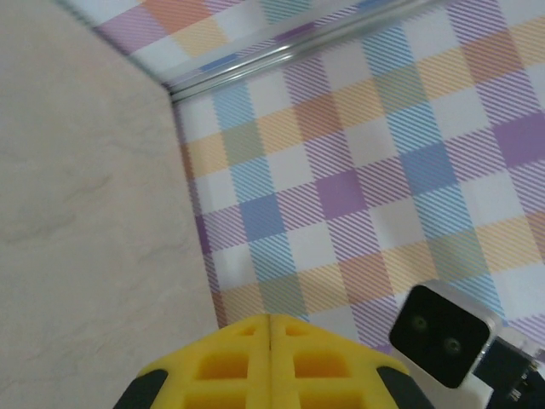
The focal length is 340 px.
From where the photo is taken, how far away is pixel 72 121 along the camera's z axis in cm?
42.2

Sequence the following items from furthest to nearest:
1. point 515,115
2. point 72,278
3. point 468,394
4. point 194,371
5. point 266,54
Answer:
point 266,54
point 515,115
point 72,278
point 468,394
point 194,371

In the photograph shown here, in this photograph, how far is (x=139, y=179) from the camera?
532 mm

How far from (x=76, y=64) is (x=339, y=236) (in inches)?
21.19

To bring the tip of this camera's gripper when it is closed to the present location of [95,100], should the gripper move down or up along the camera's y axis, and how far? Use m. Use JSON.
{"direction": "up", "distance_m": 0.188}

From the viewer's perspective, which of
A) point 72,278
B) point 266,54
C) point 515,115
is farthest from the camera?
point 266,54

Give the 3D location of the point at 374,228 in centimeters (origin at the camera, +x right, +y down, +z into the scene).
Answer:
(21.4, 4.7, 67.1)

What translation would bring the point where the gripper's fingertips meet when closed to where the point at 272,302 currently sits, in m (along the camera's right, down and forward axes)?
(0.010, 0.169, 0.614)

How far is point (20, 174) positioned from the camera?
1.083 ft

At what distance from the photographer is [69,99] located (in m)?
0.427

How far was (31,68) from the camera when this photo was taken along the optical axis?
1.248ft

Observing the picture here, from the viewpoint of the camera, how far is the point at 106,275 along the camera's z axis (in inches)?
15.90

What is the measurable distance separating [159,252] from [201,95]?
1.395 ft

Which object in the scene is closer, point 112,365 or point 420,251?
point 112,365

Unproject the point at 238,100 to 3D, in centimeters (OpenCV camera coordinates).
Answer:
(-6.7, -24.2, 77.3)

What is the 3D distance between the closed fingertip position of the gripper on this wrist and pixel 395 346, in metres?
0.118

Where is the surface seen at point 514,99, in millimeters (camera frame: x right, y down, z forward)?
(470, -202, 629)

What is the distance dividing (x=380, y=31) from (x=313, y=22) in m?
0.145

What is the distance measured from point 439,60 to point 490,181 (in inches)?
10.39

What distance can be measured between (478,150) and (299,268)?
41.9 cm

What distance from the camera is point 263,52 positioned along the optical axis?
0.732m

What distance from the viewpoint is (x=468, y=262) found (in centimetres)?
62.2

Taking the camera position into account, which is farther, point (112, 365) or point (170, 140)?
point (170, 140)

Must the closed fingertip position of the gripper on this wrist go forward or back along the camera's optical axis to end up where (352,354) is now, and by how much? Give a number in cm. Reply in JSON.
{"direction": "back", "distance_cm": 2.5}

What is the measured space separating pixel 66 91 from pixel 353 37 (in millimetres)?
573

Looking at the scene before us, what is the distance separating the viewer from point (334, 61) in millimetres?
726

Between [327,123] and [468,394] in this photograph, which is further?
[327,123]
